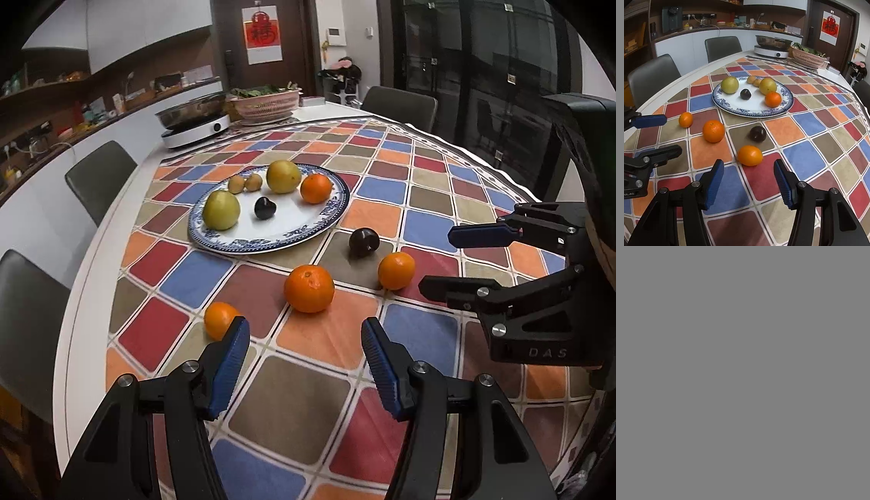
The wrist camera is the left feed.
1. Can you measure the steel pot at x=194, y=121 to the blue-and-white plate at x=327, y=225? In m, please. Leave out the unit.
0.650
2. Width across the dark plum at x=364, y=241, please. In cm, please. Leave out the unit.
3.2
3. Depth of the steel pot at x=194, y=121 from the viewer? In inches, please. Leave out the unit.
23.3
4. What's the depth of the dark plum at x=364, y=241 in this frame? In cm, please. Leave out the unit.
22.0
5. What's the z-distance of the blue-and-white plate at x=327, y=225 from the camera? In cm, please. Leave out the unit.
24.8
